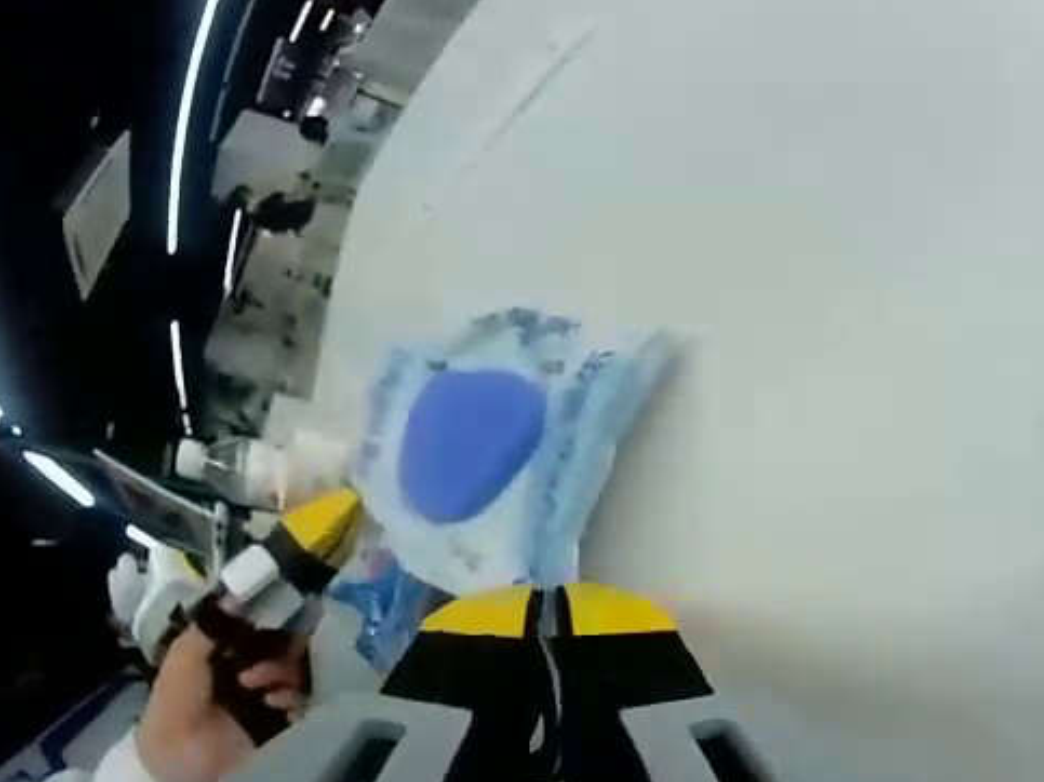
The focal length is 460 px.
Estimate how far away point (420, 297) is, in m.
0.375
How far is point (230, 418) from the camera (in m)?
4.396
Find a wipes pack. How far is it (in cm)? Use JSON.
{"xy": [496, 424], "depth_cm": 17.2}
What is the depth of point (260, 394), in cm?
452.3
